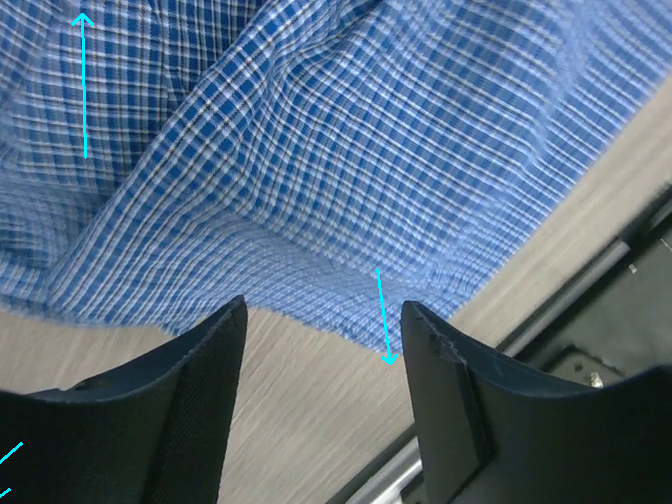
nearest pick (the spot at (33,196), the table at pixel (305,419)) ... spot at (33,196)
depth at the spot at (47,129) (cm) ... 16.4
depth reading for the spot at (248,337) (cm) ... 25.1
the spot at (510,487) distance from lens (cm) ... 6.9
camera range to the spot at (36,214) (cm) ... 18.2
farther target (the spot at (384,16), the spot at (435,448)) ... spot at (384,16)
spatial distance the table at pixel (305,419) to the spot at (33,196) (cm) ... 21.6
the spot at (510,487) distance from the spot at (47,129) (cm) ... 19.5
